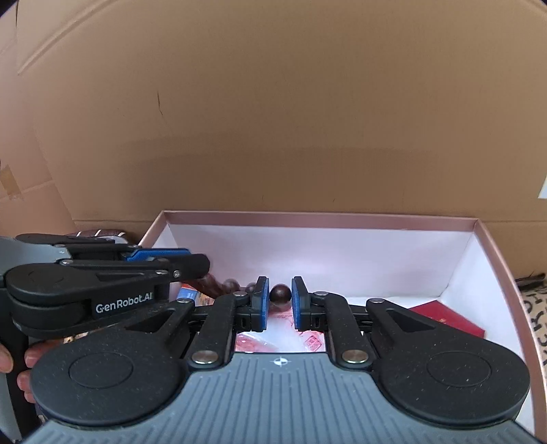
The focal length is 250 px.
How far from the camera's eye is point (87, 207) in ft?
0.824

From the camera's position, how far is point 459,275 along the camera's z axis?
0.704ft

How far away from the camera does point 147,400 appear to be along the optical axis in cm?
3.5

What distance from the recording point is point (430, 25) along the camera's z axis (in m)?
0.106

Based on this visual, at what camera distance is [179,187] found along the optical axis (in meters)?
0.214

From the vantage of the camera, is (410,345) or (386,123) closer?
(410,345)

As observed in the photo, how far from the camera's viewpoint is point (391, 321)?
0.071 metres

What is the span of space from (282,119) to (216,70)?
0.058 metres

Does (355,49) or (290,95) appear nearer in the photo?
(355,49)

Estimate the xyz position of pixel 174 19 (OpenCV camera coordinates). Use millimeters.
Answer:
(-73, -139, 123)

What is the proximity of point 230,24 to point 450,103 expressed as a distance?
159mm

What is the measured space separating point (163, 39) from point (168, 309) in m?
0.174

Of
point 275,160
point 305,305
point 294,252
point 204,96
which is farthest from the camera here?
point 294,252

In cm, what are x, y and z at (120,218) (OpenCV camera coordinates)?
(-18.4, -0.4, 25.2)

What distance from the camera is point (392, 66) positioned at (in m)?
0.131

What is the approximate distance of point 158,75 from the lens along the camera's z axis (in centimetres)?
15.1

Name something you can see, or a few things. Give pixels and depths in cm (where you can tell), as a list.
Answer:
- wooden bead string (219,285)
- red booklet (448,321)
- pink-rimmed box (321,216): 21.1 cm

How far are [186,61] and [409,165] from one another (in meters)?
0.180
